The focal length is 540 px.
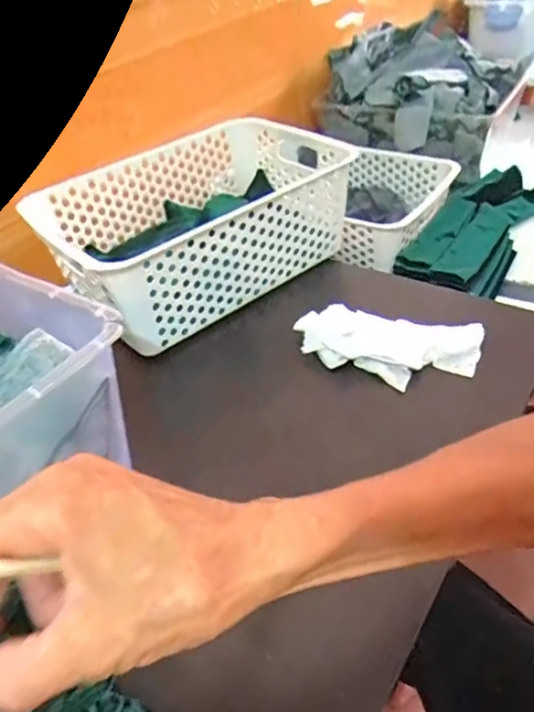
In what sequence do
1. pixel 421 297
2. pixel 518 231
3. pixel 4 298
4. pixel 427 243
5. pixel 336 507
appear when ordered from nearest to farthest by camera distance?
pixel 336 507
pixel 4 298
pixel 421 297
pixel 427 243
pixel 518 231

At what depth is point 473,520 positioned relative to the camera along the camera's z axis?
0.769ft

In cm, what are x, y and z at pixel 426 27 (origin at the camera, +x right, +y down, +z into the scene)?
(29.7, -61.1, 100.8)

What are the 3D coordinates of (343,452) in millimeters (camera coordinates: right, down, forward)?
(85, 108, 604)

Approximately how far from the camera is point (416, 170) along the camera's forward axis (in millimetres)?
806

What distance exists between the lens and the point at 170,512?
0.624ft

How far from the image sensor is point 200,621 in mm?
174

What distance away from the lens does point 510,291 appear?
0.702 meters

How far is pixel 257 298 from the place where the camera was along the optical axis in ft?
1.925

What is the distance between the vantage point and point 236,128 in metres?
0.682

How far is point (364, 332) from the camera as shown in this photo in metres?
0.485

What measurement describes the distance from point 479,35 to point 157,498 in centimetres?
175.5

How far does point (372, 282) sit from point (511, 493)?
38.8 centimetres

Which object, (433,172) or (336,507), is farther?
(433,172)

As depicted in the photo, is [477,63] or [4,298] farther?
[477,63]

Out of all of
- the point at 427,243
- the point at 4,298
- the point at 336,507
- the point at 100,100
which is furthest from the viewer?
the point at 427,243

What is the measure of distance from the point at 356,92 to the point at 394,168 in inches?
8.51

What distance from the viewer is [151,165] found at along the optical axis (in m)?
0.631

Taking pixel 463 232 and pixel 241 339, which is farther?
pixel 463 232

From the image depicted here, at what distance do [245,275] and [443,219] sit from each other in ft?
1.134

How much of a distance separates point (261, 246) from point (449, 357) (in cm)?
20.7

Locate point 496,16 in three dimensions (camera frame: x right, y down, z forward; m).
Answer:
(0.588, -0.872, 1.389)

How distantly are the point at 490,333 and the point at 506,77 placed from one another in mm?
636
